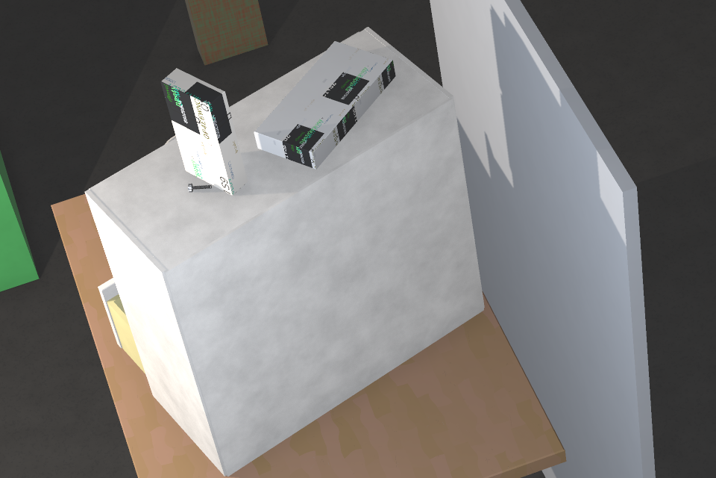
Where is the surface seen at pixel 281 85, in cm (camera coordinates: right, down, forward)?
(-11.0, -22.1, 301.0)

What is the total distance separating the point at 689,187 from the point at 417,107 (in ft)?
5.348

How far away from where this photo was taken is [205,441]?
3.094 metres

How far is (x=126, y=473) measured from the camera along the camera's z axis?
13.535ft

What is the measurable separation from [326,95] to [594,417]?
30.19 inches

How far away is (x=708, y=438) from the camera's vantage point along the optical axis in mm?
3982

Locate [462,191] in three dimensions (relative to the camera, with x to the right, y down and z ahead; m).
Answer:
(0.153, -0.070, 3.067)

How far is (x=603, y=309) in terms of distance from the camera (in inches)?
119.36

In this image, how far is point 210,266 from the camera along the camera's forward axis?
2.831 meters

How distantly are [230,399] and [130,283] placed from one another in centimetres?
22.3

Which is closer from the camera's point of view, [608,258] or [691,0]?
[608,258]

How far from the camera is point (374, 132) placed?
9.563ft

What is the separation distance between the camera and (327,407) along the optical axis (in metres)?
3.160

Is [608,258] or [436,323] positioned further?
[436,323]

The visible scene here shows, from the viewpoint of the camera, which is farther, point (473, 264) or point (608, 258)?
point (473, 264)

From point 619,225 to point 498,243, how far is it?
2.902 feet

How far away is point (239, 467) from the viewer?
10.212 ft

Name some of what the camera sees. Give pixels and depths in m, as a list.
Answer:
- box [204,131]: 2.800 m
